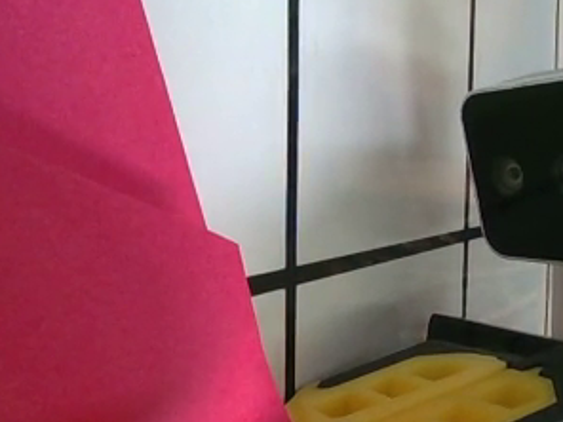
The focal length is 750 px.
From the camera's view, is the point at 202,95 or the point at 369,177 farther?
the point at 369,177

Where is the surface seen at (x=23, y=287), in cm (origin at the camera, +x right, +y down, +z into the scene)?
(-3.2, 1.0, 9.5)

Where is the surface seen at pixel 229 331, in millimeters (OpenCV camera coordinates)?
(-8, 20, 122)

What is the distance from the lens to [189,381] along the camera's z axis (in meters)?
0.117

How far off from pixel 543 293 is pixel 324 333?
0.593ft

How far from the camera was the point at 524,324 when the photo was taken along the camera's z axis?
0.968ft

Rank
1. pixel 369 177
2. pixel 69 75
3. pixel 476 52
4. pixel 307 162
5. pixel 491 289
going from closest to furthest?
pixel 69 75, pixel 307 162, pixel 369 177, pixel 476 52, pixel 491 289

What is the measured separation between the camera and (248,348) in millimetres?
125

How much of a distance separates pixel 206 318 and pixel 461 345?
0.094 m

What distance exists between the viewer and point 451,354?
6.57 inches

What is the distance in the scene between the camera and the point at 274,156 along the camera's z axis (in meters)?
0.148

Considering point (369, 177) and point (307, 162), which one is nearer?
point (307, 162)

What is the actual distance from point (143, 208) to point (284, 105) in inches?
2.00

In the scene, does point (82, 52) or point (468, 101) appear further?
point (468, 101)

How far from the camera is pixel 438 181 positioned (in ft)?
0.711

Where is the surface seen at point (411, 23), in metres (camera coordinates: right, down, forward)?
(0.034, -0.049, 0.196)

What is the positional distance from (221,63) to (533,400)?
0.083 m

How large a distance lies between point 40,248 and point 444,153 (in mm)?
148

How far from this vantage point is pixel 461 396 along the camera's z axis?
5.64 inches

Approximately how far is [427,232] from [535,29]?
120mm

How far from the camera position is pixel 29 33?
0.316 feet

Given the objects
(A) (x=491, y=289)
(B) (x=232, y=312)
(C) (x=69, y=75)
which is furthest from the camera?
(A) (x=491, y=289)

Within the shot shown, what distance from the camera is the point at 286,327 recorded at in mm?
155
